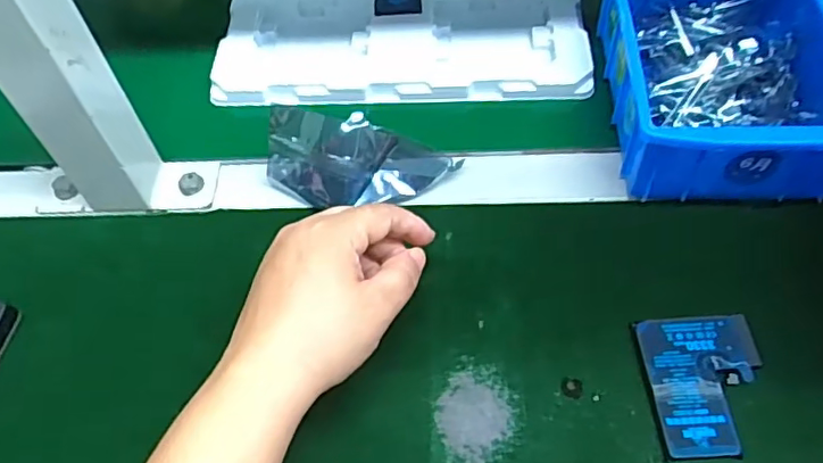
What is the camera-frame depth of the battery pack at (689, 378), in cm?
33.3
